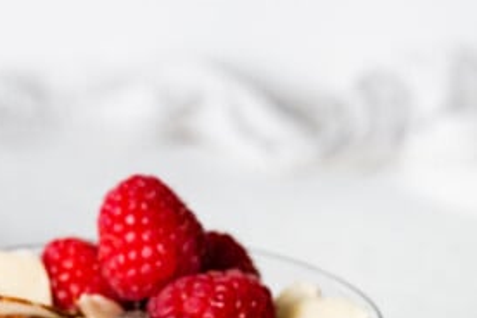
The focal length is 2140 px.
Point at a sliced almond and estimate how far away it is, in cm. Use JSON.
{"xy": [9, 308], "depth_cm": 40.8}
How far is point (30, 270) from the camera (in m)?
0.420
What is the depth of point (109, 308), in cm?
41.2
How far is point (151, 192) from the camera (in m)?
0.410
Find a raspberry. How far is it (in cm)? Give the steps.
Position in the image: (215, 311)
Endpoints: (149, 313), (273, 308)
Apparent span = √((273 - 149)² + (313 - 308)²) = 124 px
True span ≈ 2.3 cm
Depth = focal length · true span / apparent span = 2140 · 2.3 / 124 = 39.7 cm
